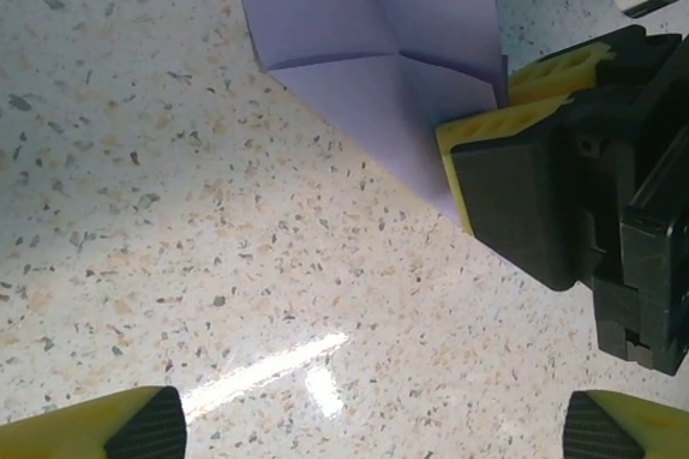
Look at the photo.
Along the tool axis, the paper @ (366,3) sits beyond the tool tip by 132 mm.
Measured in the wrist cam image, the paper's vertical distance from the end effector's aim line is 52 mm up.
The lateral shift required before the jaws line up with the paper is 3 mm to the left.
